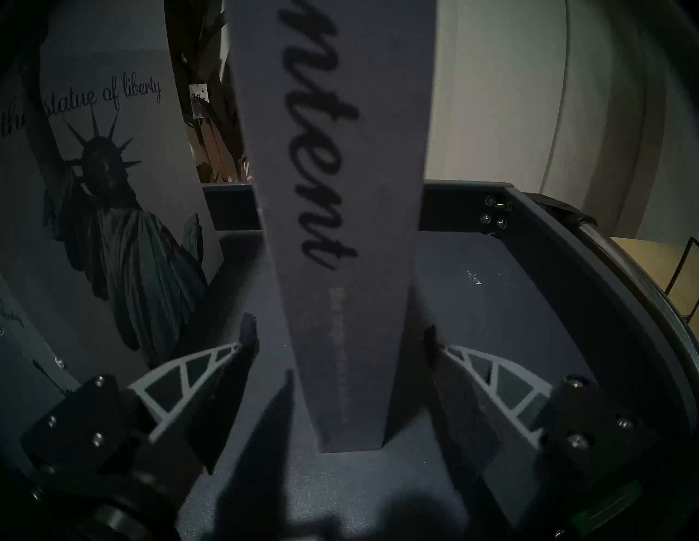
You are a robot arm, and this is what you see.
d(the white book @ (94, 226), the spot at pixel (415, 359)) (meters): 0.186
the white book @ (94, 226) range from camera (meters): 0.109
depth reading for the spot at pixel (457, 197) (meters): 0.260
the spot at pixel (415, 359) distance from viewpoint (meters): 0.156
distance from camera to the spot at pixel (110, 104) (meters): 0.111
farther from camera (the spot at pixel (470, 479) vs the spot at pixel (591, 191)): spot at pixel (591, 191)
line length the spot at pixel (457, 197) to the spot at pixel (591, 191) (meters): 1.708
